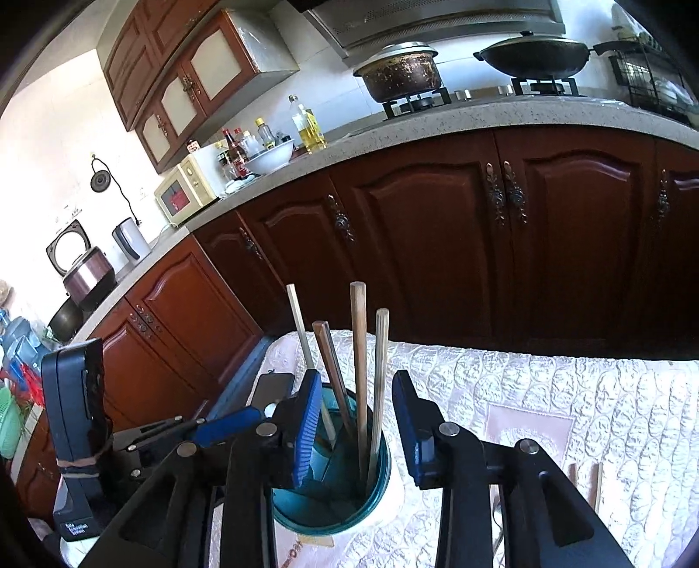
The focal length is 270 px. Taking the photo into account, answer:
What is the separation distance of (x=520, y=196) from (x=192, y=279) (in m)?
1.220

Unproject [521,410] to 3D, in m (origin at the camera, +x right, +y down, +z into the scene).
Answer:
(0.174, 0.102, 0.225)

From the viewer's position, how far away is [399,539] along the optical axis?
0.650ft

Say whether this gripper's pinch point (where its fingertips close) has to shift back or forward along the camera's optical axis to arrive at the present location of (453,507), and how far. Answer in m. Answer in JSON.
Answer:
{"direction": "back", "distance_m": 0.081}

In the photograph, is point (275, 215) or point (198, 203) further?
point (198, 203)

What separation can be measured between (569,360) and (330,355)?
0.816 ft

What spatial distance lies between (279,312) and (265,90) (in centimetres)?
108.9

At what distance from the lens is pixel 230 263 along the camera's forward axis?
105.8 centimetres

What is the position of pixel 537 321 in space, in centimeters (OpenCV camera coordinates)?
(52.4, 3.1, 63.3)

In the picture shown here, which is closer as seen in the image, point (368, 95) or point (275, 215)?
point (275, 215)

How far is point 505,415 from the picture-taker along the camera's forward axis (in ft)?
0.770

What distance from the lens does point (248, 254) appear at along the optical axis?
37.75 inches

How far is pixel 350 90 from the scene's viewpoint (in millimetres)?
843

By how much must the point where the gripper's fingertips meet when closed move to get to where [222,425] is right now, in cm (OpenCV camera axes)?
(-9.9, 5.0, 4.4)

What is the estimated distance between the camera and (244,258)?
0.985m

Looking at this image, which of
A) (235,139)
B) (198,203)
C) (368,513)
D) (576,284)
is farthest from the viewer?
(198,203)

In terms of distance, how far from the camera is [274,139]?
0.975 meters

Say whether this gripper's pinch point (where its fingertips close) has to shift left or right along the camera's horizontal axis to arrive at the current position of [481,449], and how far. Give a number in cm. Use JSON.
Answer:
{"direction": "right", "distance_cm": 3.8}

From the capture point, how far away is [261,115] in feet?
3.410

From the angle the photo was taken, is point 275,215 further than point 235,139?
No

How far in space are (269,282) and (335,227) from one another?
0.442m

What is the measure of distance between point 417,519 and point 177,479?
25.5 cm

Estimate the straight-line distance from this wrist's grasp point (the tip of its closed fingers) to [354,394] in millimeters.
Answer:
82

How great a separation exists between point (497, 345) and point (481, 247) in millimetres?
360

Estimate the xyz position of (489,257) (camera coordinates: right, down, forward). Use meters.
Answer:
(0.331, -0.130, 0.586)

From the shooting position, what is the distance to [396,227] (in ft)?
2.120

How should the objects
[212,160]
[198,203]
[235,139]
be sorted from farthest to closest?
[198,203] > [212,160] > [235,139]
